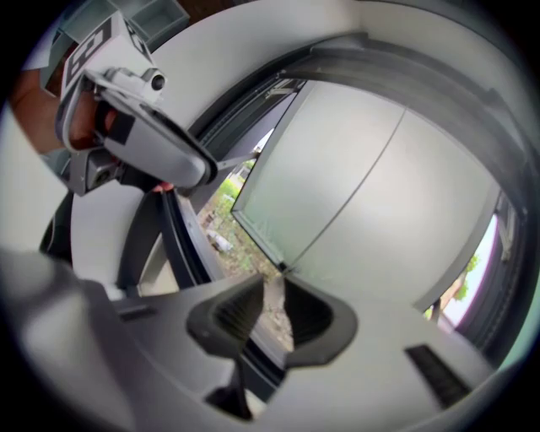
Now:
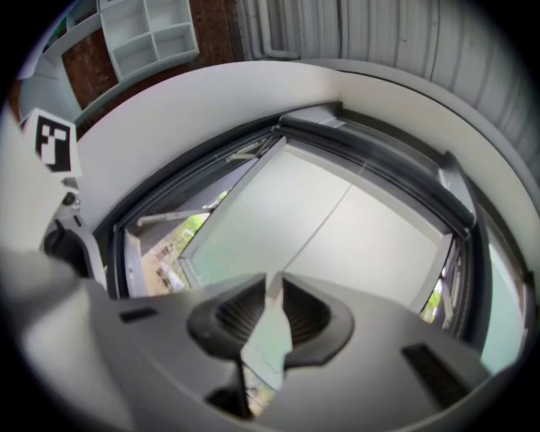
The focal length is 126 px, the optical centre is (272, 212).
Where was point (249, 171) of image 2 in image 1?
[289, 108]
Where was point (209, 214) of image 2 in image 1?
[255, 160]
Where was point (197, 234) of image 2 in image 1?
[246, 183]
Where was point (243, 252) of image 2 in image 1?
[300, 190]
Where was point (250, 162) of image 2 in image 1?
[289, 97]
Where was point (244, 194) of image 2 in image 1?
[288, 133]
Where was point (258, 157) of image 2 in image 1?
[296, 91]
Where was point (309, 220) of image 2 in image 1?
[367, 147]
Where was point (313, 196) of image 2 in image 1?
[367, 122]
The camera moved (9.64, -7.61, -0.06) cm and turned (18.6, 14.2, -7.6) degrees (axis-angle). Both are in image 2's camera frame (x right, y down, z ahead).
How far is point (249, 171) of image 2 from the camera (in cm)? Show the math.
Match in image 1: (289, 108)
Lens distortion: too large to triangulate
Depth ≈ 54.5 cm
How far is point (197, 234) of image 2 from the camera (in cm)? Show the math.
Match in image 1: (246, 183)
Lens distortion: too large to triangulate
Depth ≈ 52.5 cm
